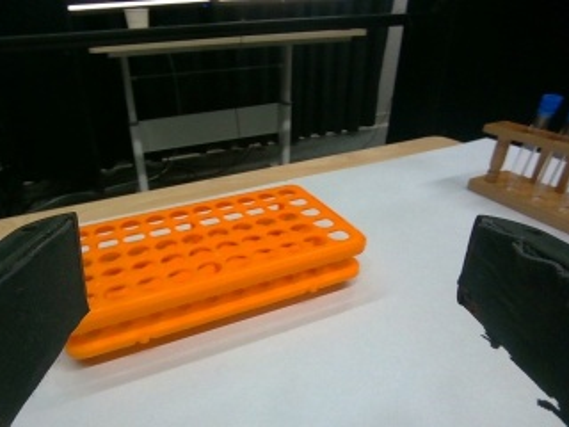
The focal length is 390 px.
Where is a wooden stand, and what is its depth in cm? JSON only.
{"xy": [507, 187], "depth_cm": 46.1}
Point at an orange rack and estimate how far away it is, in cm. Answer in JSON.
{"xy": [191, 264], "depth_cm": 29.2}
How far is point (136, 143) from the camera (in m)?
1.725
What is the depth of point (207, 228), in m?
0.336
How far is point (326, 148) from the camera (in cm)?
242.7
